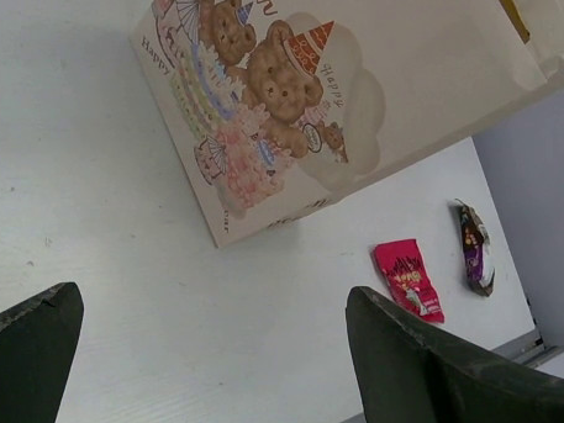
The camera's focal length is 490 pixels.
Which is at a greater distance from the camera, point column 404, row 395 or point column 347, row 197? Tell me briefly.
Farther: point column 347, row 197
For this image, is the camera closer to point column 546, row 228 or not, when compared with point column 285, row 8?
No
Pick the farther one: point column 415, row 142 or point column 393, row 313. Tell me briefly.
Point column 415, row 142 is further away.
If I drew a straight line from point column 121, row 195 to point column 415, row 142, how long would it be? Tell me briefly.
Around 0.229 m.
